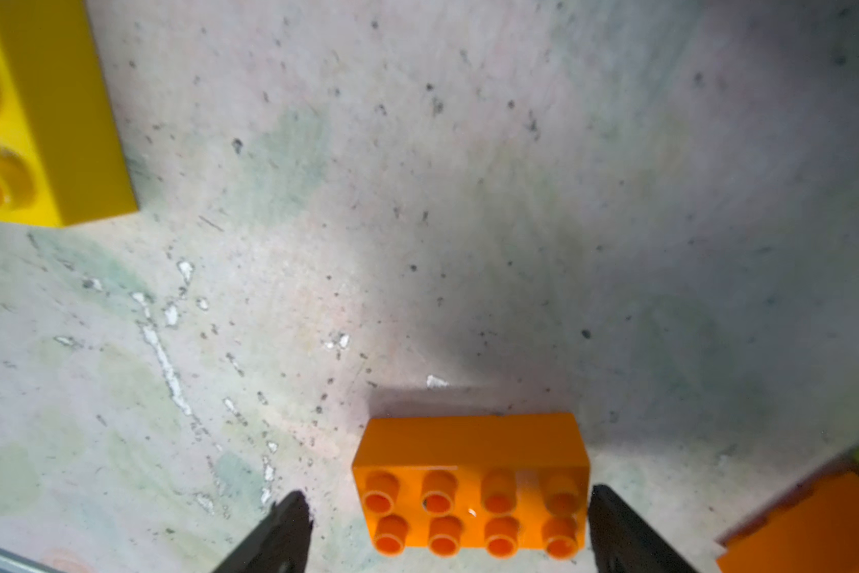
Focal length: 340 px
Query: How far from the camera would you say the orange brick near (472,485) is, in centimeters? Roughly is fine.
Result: Around 9cm.
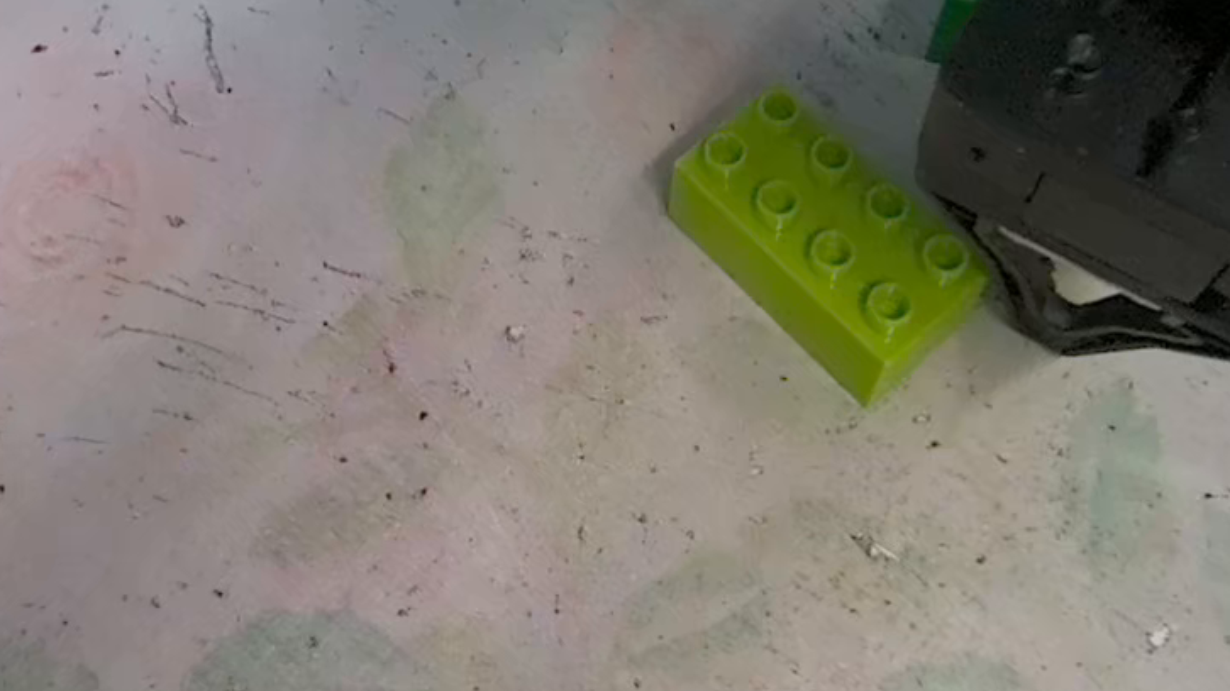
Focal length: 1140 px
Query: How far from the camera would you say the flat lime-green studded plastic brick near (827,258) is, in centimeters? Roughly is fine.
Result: Around 23cm.
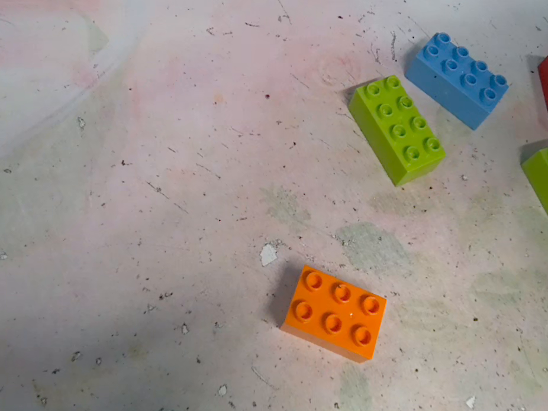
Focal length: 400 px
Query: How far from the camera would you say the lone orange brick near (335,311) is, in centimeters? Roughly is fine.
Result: Around 20cm.
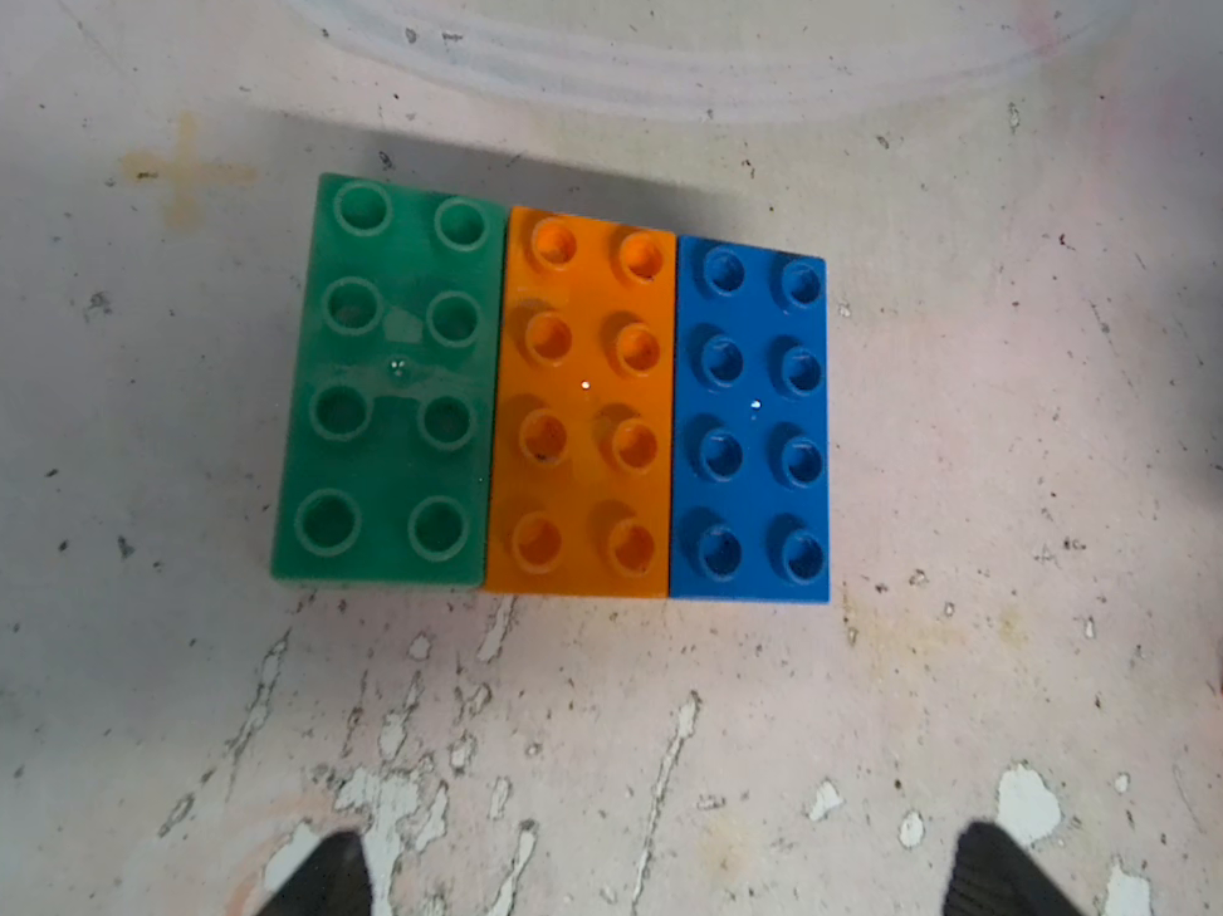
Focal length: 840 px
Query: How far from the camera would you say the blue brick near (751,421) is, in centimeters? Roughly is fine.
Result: Around 16cm.
